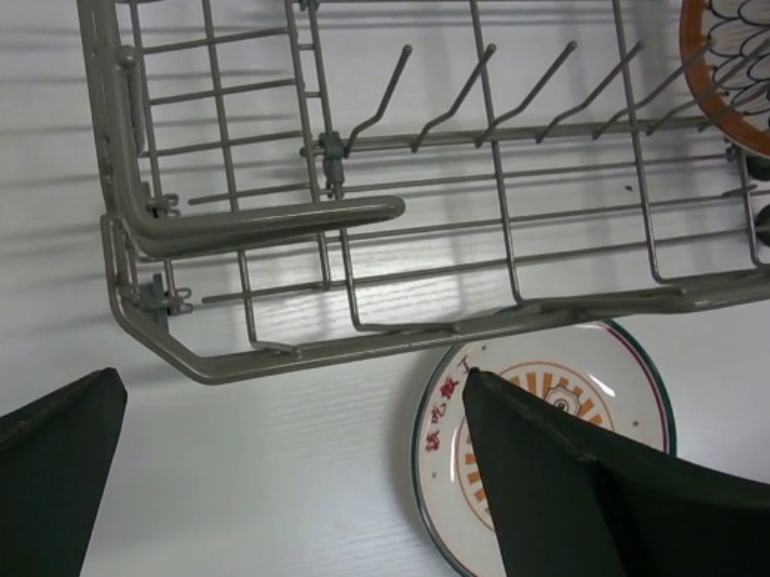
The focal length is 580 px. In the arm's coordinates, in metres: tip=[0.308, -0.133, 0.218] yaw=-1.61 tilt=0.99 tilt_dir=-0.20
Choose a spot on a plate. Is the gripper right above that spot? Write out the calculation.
Plate: pixel (588, 369)
Going straight down, the gripper lands at: (260, 381)
Offset right in the image ≈ 0.250 m
Offset up in the image ≈ 0.002 m
Image right, in the arm's axes = (cos(yaw), sin(yaw)) = (cos(-1.61), sin(-1.61)) = (-0.039, -0.999)
Image up, in the arm's axes = (-sin(yaw), cos(yaw)) = (0.999, -0.039)
Move = offset right × image right + offset up × image up = 0.250 × (-0.039, -0.999) + 0.002 × (0.999, -0.039) = (-0.008, -0.250) m
Target = tip + move = (0.308, -0.133) + (-0.008, -0.250) = (0.300, -0.383) m
Length of the move = √((-0.008)² + (-0.250)²) = 0.250 m
Lined up (within 0.02 m)? 0.250 ≥ 0.02, so no
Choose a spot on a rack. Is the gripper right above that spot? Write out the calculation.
Rack: pixel (601, 117)
Going straight down, the gripper lands at: (260, 381)
Offset right in the image ≈ 0.259 m
Offset up in the image ≈ 0.178 m
Image right, in the arm's axes = (cos(yaw), sin(yaw)) = (cos(-1.61), sin(-1.61)) = (-0.039, -0.999)
Image up, in the arm's axes = (-sin(yaw), cos(yaw)) = (0.999, -0.039)
Move = offset right × image right + offset up × image up = 0.259 × (-0.039, -0.999) + 0.178 × (0.999, -0.039) = (0.168, -0.266) m
Target = tip + move = (0.308, -0.133) + (0.168, -0.266) = (0.476, -0.399) m
Length of the move = √(0.168² + (-0.266)²) = 0.315 m
Lined up (within 0.02 m)? 0.315 ≥ 0.02, so no
